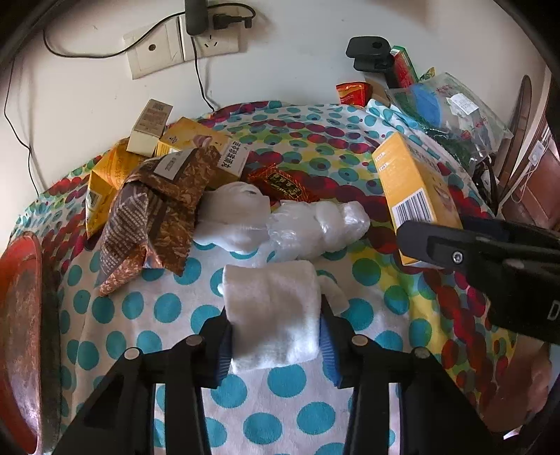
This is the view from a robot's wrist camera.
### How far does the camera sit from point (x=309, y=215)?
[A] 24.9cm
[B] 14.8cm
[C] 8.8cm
B

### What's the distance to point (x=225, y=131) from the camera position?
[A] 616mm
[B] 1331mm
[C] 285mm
C

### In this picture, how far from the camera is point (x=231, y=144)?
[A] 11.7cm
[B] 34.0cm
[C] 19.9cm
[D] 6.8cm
C

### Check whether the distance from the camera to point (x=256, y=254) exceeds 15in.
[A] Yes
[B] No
B

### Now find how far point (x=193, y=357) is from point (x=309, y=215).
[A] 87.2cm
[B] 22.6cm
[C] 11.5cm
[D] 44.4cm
C

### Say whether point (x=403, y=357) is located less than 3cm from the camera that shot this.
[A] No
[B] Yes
A

